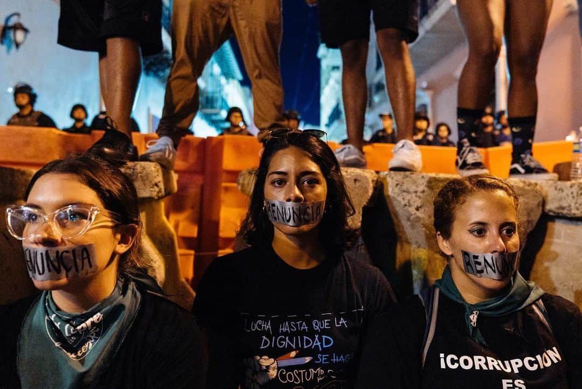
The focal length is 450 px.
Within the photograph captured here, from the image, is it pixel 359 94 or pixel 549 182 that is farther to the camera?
pixel 359 94

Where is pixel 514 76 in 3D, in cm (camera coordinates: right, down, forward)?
(135, -71, 270)

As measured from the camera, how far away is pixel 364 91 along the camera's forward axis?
9.87 ft

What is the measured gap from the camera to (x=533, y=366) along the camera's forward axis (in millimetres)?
1352

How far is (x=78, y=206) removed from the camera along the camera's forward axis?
1197mm

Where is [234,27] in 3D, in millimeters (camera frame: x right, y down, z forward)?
(-357, -1052, 2822)

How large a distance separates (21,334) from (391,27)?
2474mm

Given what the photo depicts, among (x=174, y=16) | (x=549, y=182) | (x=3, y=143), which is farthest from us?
(x=3, y=143)

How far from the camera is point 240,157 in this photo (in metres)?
3.59

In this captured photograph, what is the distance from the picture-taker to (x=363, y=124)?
9.96 feet

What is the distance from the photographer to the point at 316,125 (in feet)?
142

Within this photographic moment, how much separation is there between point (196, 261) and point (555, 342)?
93.6 inches

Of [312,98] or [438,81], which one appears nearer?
[438,81]

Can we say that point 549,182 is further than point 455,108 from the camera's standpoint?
No

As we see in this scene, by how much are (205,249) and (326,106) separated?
1128 inches

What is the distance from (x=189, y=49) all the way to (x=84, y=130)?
358 centimetres

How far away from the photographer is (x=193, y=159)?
12.5 feet

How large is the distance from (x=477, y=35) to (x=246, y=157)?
1.87 meters

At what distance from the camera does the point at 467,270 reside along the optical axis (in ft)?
4.74

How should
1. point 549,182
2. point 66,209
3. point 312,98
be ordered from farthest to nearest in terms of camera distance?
point 312,98
point 549,182
point 66,209

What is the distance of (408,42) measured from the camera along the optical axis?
2.85 meters

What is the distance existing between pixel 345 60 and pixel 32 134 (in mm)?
2460

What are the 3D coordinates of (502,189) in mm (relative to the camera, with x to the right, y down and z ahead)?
(707, -17, 1501)
